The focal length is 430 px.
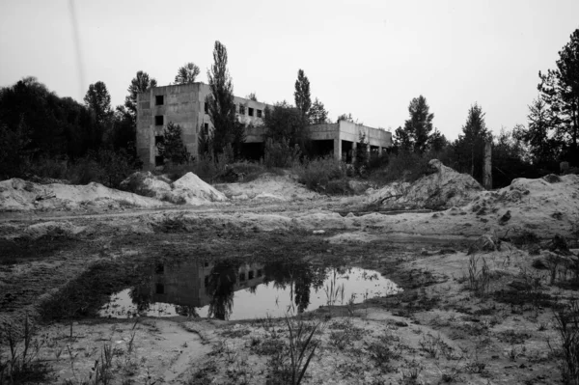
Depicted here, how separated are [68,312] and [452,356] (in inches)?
137

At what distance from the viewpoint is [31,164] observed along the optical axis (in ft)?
58.4

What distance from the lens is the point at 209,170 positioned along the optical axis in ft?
85.6

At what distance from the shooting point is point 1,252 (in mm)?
6602

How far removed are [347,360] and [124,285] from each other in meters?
3.53

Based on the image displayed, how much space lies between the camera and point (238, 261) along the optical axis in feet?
22.6

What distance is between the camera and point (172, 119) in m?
39.6

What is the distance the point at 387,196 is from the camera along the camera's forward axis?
17031 millimetres

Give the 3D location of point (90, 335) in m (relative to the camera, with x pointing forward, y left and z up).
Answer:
(3.40, 1.59, -1.14)

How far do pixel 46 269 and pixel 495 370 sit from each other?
5382mm

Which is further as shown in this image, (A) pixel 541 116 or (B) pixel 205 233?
(A) pixel 541 116

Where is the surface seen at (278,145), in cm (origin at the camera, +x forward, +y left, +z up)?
(2920, 76, 325)

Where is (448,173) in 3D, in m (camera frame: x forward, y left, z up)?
(16.73, -6.25, 0.76)

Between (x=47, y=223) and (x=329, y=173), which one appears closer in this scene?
(x=47, y=223)

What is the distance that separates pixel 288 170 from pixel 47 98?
114ft

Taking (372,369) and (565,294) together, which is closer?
(372,369)

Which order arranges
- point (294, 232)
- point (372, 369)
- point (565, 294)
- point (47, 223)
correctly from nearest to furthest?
point (372, 369) < point (565, 294) < point (47, 223) < point (294, 232)

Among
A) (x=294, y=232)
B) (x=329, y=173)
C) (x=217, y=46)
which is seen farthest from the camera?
(x=217, y=46)

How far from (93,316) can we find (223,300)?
1.40 metres

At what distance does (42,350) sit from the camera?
2998 mm

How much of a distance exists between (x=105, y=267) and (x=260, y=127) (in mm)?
34499

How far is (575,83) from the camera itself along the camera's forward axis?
24.0 metres

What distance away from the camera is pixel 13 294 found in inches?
175
